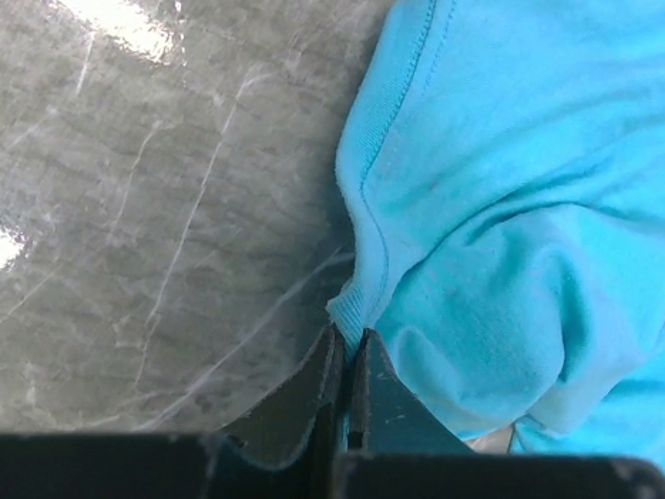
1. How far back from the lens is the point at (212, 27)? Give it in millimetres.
194mm.
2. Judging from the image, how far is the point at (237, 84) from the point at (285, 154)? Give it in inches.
approx 1.2in
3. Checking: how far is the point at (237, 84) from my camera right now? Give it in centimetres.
About 20.1cm.
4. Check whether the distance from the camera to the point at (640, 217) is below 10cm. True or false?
False
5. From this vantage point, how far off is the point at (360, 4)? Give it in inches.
8.3in, roughly.
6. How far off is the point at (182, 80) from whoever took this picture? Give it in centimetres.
Looks like 19.4cm.
